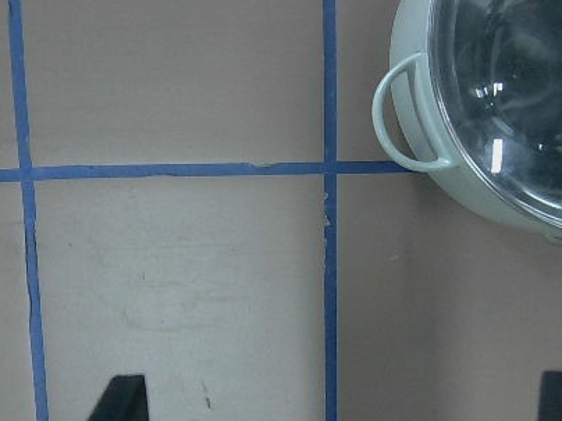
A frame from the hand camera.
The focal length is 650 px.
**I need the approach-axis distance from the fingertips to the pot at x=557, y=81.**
~12.7 inches

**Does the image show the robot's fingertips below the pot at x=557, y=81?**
yes

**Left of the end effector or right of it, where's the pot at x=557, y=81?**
right

